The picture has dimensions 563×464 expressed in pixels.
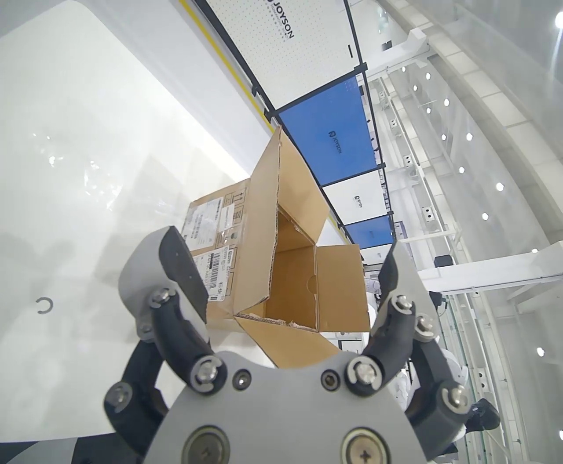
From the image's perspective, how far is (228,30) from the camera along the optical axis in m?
1.786

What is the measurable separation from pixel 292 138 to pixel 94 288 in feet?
9.236

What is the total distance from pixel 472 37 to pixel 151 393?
776.2cm

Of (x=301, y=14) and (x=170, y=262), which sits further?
(x=301, y=14)

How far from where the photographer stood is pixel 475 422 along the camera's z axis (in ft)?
4.243

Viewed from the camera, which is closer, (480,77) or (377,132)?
(377,132)

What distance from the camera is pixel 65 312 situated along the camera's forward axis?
234mm

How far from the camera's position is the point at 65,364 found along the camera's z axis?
0.222 meters

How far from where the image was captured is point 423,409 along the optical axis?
0.064 m

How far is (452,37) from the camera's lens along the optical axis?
4896 millimetres

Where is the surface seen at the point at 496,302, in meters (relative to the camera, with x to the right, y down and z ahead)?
(5.566, 1.883, 5.235)

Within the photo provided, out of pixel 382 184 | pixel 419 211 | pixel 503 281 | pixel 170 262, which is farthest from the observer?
pixel 419 211

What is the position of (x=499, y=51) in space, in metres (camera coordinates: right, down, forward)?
(4.567, -3.925, 3.864)

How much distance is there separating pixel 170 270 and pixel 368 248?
221.73 inches

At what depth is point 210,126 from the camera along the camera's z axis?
60.40 inches

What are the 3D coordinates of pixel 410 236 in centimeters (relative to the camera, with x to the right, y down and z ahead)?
(353.4, 13.5, 602.6)

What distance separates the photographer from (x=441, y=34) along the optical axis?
5.017 m

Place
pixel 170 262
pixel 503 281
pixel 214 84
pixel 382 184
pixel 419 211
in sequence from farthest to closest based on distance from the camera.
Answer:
pixel 419 211 > pixel 503 281 > pixel 382 184 > pixel 214 84 > pixel 170 262

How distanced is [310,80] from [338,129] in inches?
27.16

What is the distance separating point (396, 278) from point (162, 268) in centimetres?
10.1

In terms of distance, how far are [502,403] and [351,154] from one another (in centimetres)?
699.4

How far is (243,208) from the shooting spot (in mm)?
324

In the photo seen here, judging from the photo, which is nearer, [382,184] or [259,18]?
[259,18]
